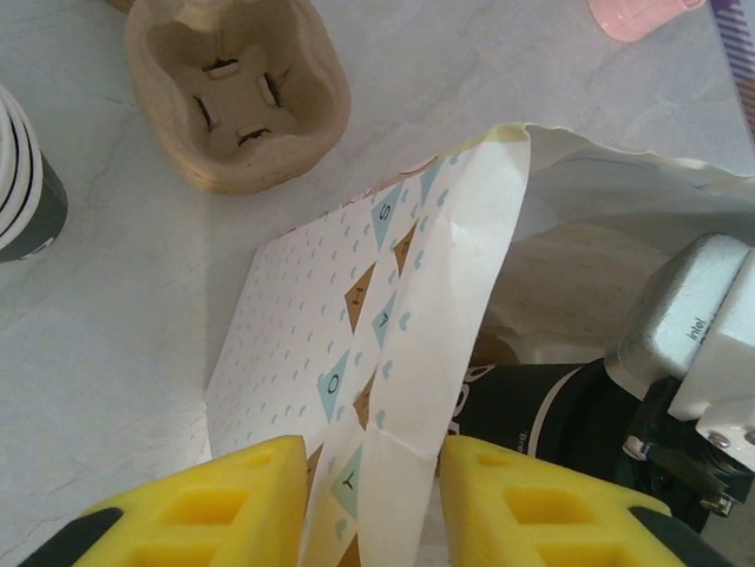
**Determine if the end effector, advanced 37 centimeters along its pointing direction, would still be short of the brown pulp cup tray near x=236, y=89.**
no

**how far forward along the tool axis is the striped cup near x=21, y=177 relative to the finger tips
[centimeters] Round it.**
approximately 10 centimeters

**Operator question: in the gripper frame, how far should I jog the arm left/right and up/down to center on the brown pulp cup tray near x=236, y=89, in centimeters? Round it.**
left by 8 centimeters, then up by 6 centimeters

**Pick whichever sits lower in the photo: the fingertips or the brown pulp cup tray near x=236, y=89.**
the fingertips

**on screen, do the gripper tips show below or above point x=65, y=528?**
above

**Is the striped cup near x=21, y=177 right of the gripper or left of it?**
left

